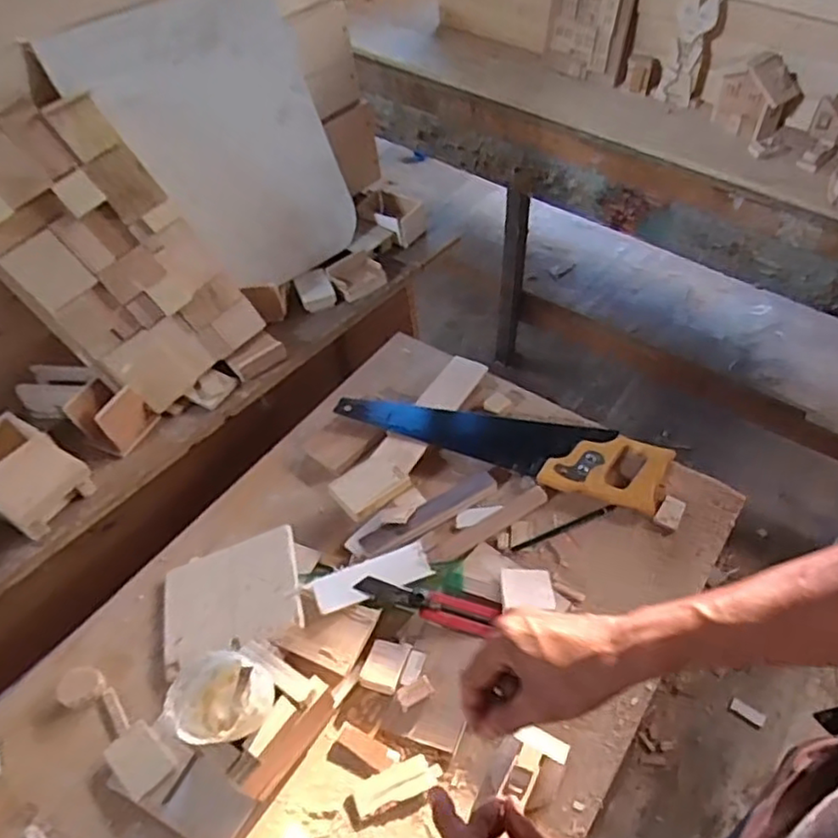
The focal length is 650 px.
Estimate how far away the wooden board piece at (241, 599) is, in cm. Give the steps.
Edges: (162, 619), (299, 577)
Real span ~ 14.7 cm
Span in the image = sqrt((299 - 162)**2 + (619 - 577)**2) = 143 px
Distance from the camera = focal length * real span / span in the image = 650 * 14.7 / 143 = 66.8 cm
